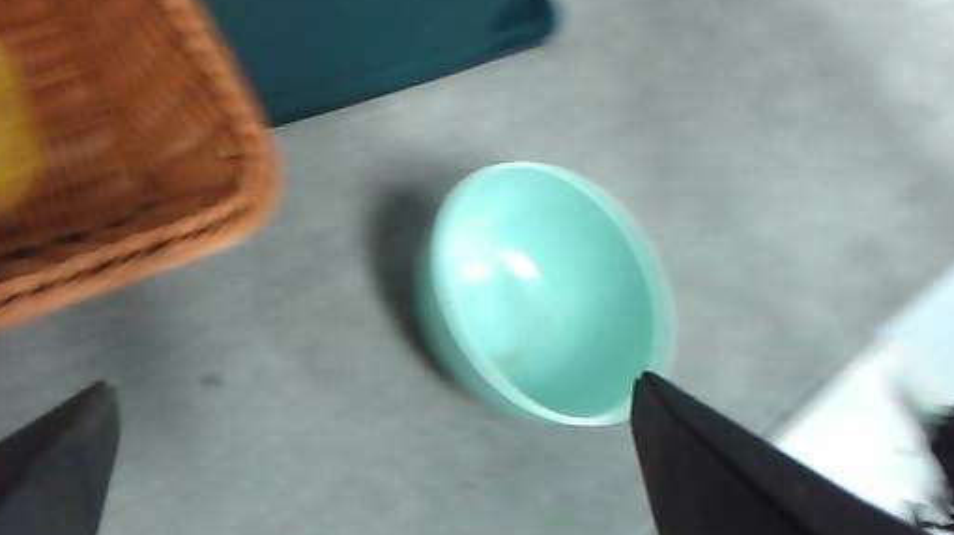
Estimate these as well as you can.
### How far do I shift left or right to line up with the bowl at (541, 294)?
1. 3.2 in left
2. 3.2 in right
2

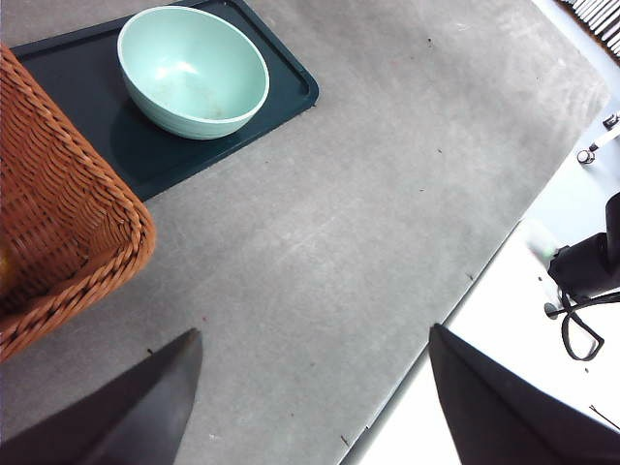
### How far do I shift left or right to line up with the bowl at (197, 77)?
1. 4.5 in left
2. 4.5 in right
1

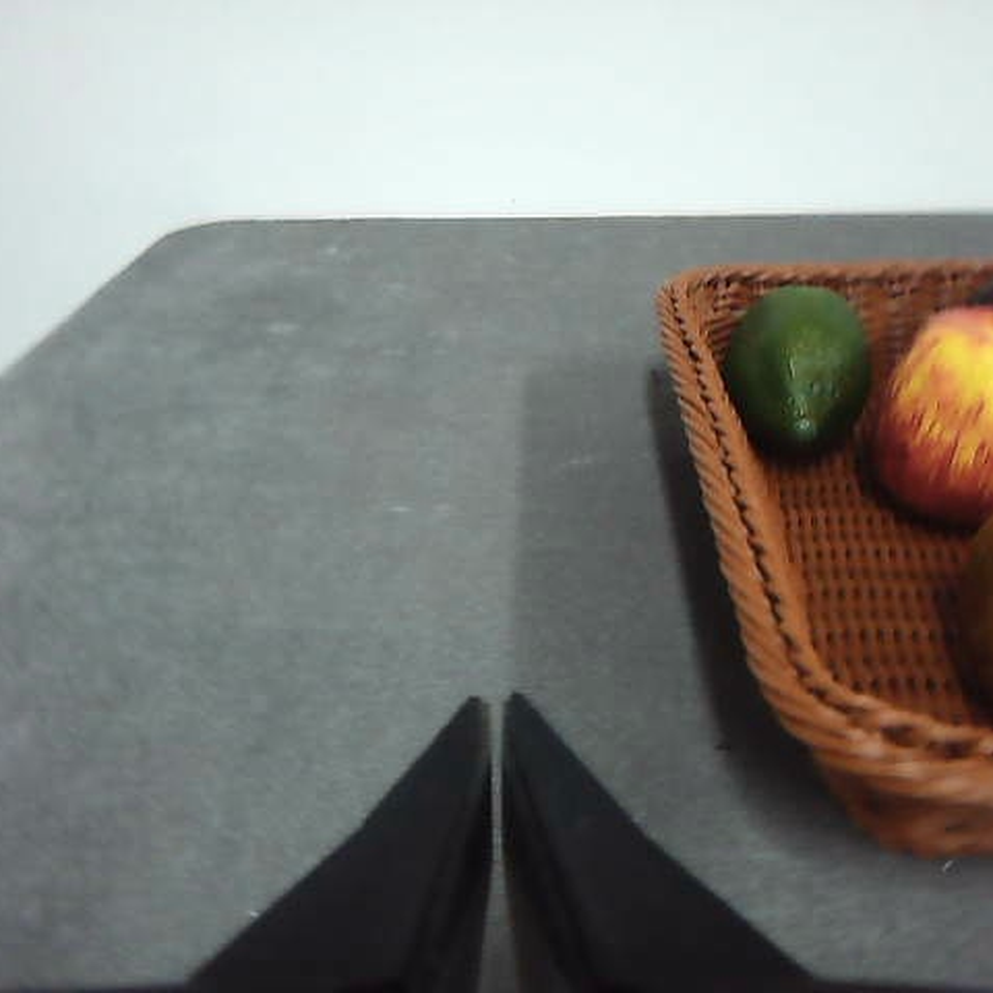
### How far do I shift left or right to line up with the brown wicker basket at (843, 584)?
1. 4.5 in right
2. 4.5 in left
1

